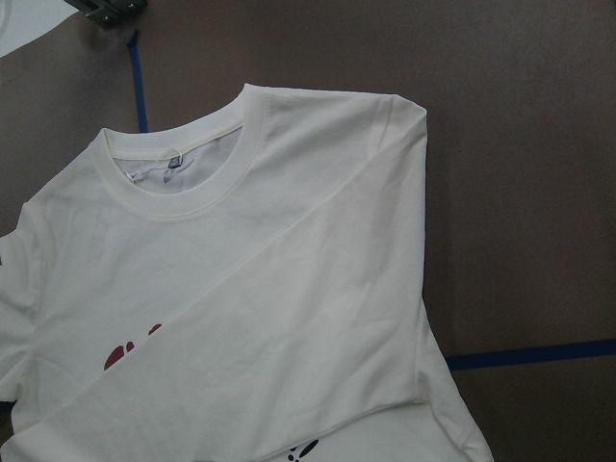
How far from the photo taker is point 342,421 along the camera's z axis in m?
0.338

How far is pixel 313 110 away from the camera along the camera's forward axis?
0.368 meters

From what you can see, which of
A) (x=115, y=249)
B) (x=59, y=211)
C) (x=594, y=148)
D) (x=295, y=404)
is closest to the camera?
(x=594, y=148)

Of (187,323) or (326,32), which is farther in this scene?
(187,323)

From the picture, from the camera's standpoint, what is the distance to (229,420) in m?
0.375

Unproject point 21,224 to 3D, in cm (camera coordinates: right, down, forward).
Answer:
(-31.8, -0.5, 49.1)

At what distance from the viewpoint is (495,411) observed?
0.303m

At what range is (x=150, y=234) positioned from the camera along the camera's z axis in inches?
16.67

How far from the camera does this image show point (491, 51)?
0.320 m

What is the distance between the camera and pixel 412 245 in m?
0.328

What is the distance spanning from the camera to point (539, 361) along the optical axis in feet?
0.969

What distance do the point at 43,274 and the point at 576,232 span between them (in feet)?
1.620

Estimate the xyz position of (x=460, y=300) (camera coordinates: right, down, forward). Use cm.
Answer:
(10.8, 5.1, 31.7)

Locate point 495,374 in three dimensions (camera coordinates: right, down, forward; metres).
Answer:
(0.127, 0.100, 0.305)

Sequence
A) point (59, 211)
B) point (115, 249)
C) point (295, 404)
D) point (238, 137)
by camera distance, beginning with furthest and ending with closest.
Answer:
point (59, 211) → point (115, 249) → point (238, 137) → point (295, 404)

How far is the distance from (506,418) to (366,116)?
23.9 cm

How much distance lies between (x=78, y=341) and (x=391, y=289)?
32.2cm

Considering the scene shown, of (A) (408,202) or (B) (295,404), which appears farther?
(B) (295,404)

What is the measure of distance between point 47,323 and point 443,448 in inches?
15.80

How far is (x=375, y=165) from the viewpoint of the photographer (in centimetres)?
34.2

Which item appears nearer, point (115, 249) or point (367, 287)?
point (367, 287)

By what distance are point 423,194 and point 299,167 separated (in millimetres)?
104

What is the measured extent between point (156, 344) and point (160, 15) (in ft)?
1.042
